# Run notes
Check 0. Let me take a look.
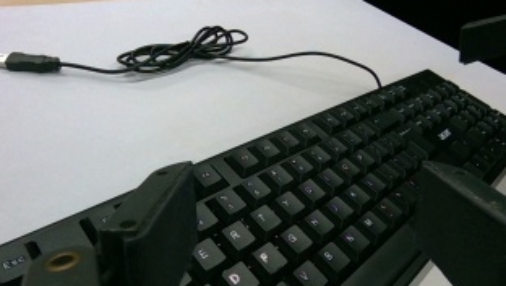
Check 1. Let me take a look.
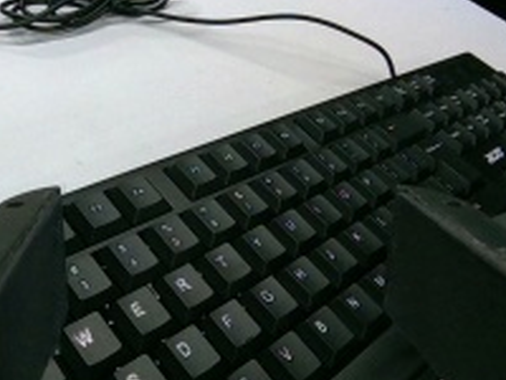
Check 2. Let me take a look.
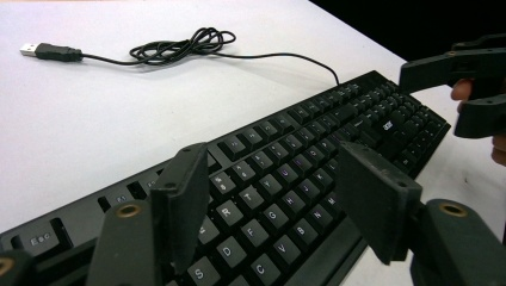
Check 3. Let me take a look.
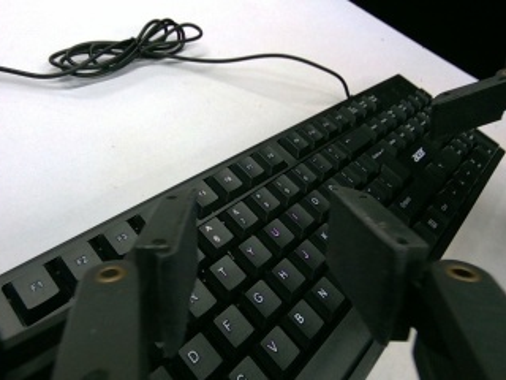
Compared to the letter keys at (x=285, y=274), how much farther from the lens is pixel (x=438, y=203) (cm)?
7.8 cm.
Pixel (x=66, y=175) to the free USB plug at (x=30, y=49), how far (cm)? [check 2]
14.4 cm.
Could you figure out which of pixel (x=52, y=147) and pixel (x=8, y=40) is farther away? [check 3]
Pixel (x=8, y=40).
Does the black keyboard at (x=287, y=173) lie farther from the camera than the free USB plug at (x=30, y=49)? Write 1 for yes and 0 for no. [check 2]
0
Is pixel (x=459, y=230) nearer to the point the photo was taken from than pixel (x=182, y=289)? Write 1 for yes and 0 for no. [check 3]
0
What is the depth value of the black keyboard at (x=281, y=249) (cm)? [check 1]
20.7 cm.
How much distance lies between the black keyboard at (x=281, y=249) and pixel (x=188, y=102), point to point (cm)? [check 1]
12.0 cm.
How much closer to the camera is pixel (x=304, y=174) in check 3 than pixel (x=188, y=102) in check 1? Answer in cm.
7.9 cm.
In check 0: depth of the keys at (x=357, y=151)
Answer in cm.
24.5 cm.
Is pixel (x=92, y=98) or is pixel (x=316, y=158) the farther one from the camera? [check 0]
Pixel (x=92, y=98).
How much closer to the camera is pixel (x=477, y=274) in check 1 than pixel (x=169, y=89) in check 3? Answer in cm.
18.2 cm.
